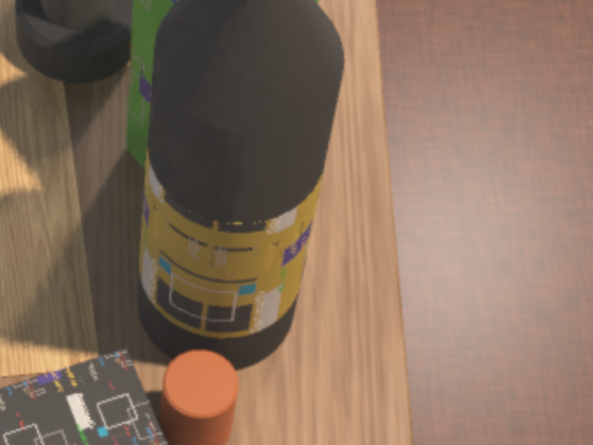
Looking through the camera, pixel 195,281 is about 102.2 centimeters away.
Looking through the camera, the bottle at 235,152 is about 91.7 centimeters away.
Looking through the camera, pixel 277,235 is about 98.9 centimeters away.
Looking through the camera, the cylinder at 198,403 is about 103.1 centimeters away.
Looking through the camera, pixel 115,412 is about 104.1 centimeters away.
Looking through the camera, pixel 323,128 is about 93.4 centimeters away.
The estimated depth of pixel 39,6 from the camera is 117.3 centimeters.
